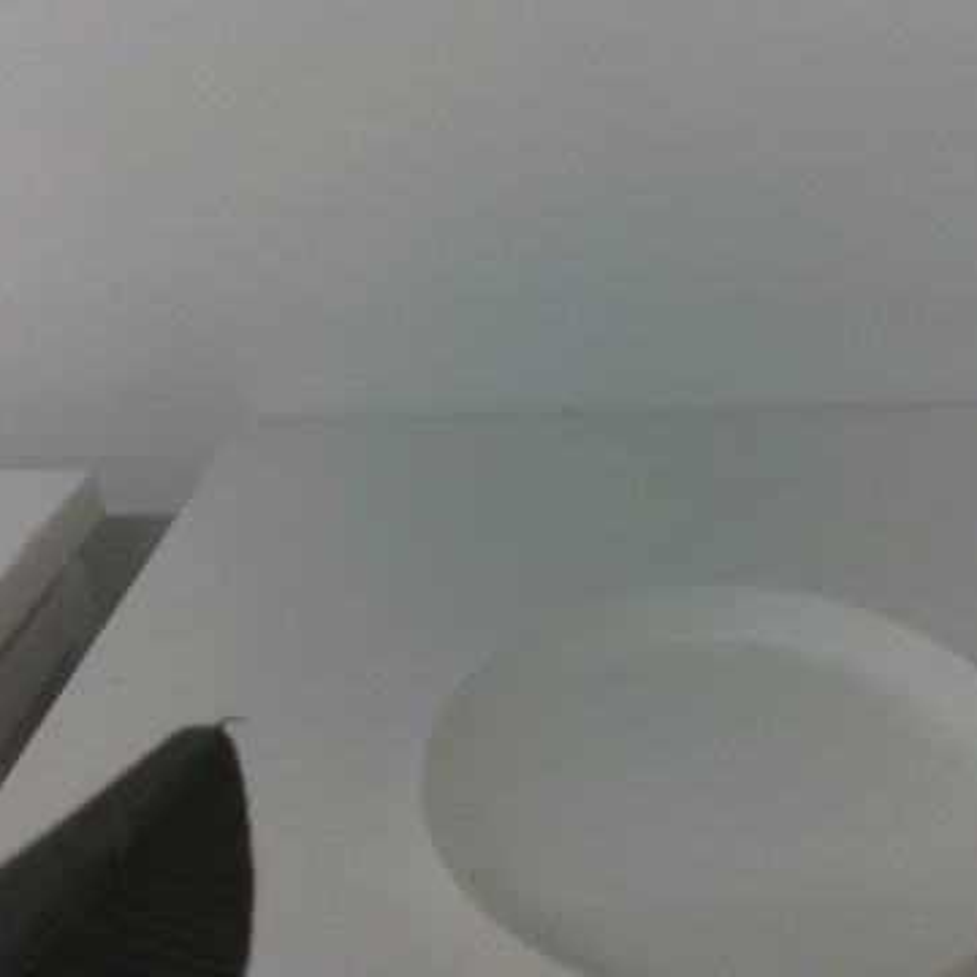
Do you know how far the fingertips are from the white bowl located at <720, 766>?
Something like 0.272 metres.
